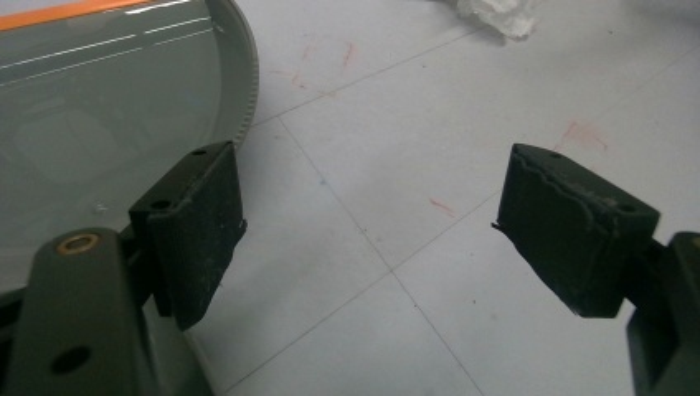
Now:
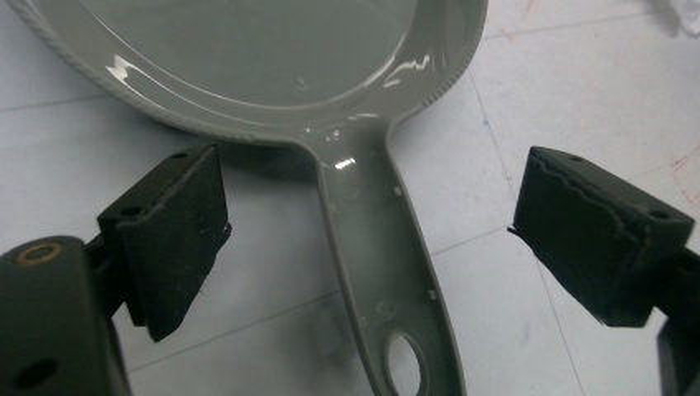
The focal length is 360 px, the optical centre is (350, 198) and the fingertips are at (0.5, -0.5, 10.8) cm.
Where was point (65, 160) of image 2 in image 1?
out of view
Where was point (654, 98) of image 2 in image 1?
[503, 102]
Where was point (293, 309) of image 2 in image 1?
out of view
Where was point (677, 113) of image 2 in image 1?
[532, 108]
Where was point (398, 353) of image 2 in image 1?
out of view
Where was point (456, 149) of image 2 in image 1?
[294, 220]
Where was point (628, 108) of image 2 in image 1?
[479, 120]
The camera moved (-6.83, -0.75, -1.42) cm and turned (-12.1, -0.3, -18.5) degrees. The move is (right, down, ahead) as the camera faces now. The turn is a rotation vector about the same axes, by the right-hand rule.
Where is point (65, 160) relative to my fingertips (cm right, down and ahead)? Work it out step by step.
In image 1: out of view, so can't triangulate
Depth by eye: about 11.7 cm
Right of the camera = (x - centre x) * depth / focal length = (65 - 350) * 11.7 / 360 = -9.3 cm
Down from the camera = (y - centre y) * depth / focal length = (160 - 198) * 11.7 / 360 = -1.2 cm
From the fingertips = (right, down, depth) - fingertips = (-9.3, -1.2, 11.7) - (0.5, -0.5, 10.8) = (-9.8, -0.7, 0.9) cm
Between the fingers? no
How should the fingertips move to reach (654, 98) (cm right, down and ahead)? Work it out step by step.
In image 1: (503, 102)
Lens distortion: small
With the camera's turn undone = (503, 102) rotated by (12.1, 0.3, 18.5) degrees = (552, 76)
Parallax in x = 552 - 654 = -102 px
Pixels from centre = 552 - 350 = 202 px
Depth = (focal length * move right - pixels from centre * move ahead) / parallax = (360 * (-6.83) - 202 * (-1.42)) / (-102) = (-2458.8 - (-286.84)) / (-102) = -2171.96 / (-102) = 21.3 cm
Right of the camera: about 18.2 cm
Down from the camera: about -6.0 cm
From the fingertips = (right, down, depth) - fingertips = (18.2, -6.0, 21.3) - (0.5, -0.5, 10.8) = (17.7, -5.5, 10.5) cm
Between the fingers? no
